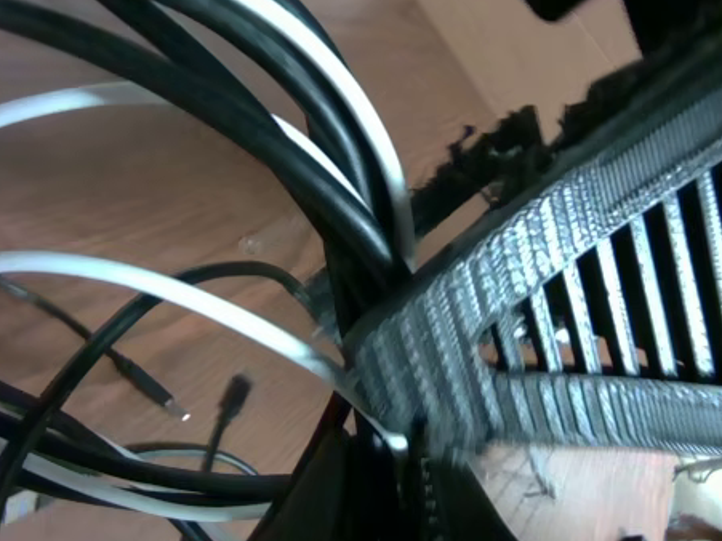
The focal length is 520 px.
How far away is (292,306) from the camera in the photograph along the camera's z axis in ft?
1.263

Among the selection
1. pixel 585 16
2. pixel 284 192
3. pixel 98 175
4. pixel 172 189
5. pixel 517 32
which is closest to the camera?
pixel 98 175

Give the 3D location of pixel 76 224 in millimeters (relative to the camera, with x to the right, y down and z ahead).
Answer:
(-166, -27, 312)

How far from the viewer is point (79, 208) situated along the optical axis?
31.8cm

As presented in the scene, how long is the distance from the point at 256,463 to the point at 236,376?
2.14 inches

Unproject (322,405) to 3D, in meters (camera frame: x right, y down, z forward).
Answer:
(-0.026, 0.094, 0.362)

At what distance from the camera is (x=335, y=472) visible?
0.074 metres

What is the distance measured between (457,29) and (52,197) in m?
0.650

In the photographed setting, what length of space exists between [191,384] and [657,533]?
54.1cm

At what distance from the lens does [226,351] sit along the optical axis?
33.7cm

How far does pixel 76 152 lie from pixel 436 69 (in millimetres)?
534

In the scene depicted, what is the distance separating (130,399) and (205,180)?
6.66 inches

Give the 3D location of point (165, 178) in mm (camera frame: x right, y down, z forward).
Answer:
(-134, -63, 366)

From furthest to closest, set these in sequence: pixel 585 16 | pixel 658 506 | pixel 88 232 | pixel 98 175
pixel 585 16
pixel 658 506
pixel 98 175
pixel 88 232

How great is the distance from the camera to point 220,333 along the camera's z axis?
1.112 feet

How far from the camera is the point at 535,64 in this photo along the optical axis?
2.384 ft

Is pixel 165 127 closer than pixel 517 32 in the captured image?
Yes

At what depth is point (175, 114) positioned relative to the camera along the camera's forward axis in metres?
0.398

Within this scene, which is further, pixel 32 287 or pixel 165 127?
pixel 165 127

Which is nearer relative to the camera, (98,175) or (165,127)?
(98,175)

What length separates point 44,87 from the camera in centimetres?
33.9

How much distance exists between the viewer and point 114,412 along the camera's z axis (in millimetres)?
280
